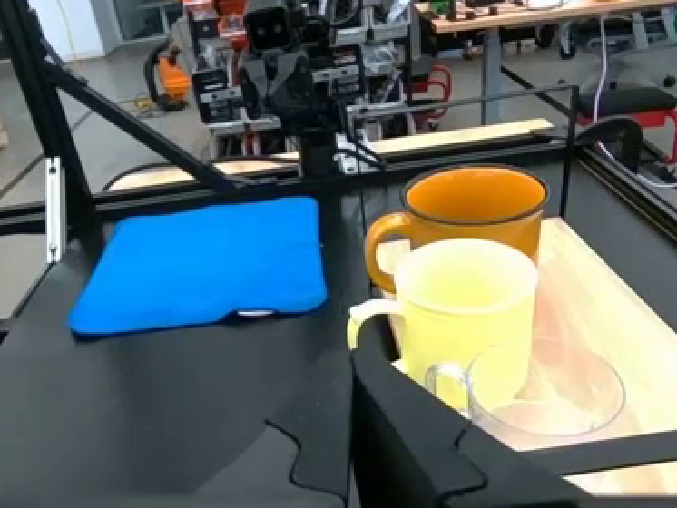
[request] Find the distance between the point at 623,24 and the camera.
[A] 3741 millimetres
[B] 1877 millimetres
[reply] A
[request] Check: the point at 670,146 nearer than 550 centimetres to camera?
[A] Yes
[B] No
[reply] A
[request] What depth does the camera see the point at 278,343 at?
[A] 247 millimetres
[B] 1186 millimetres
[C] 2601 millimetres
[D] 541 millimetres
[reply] D
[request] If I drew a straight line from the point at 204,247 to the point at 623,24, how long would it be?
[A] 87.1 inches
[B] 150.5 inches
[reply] B
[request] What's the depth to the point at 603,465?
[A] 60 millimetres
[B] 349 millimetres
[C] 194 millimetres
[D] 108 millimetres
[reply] B
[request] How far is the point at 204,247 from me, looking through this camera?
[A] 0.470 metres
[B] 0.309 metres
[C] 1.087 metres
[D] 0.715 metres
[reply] D
